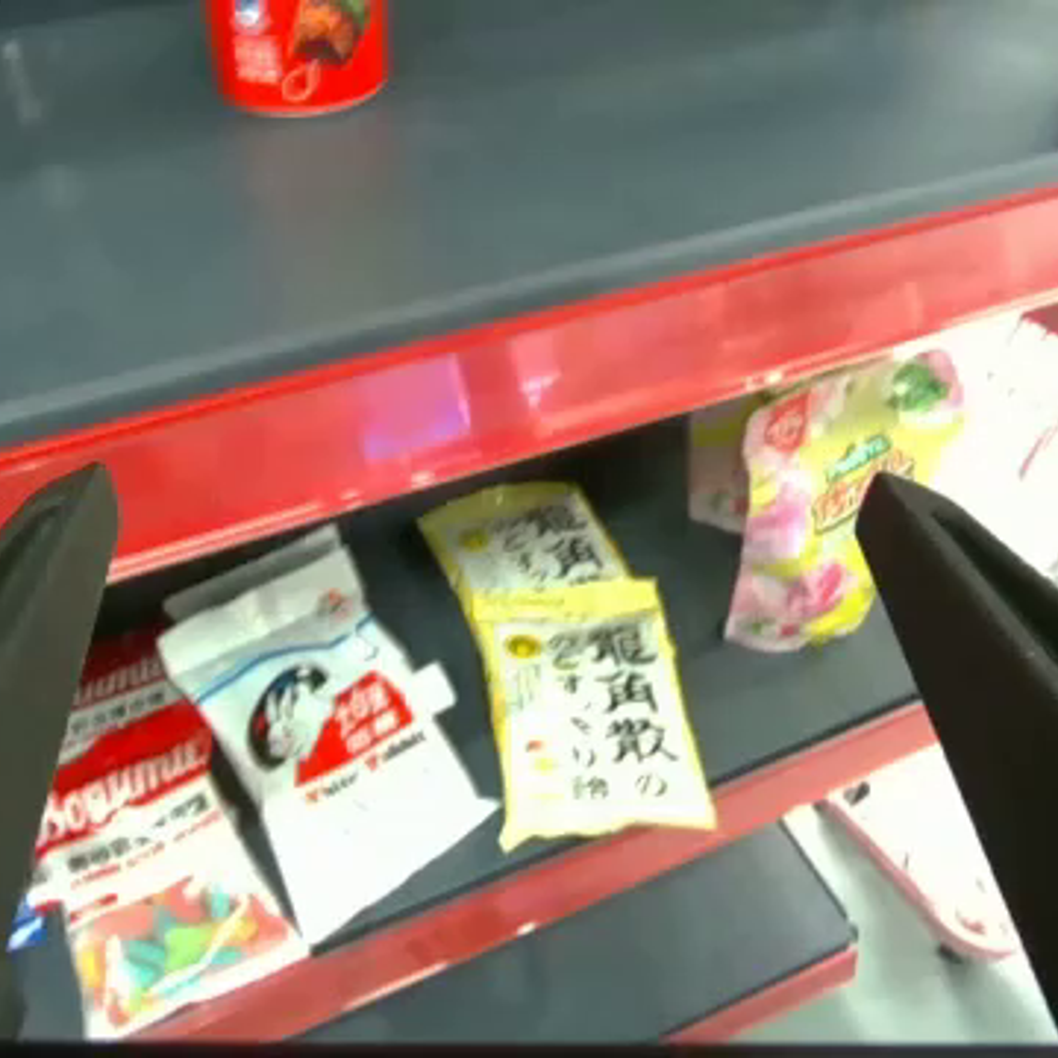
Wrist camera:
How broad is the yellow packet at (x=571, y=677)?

About 12.8cm.

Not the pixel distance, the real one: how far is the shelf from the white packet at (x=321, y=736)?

About 38.9cm.

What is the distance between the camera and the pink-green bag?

About 60.8cm.

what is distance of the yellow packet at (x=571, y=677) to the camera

About 65.4cm.

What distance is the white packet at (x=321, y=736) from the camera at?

About 60.5cm.

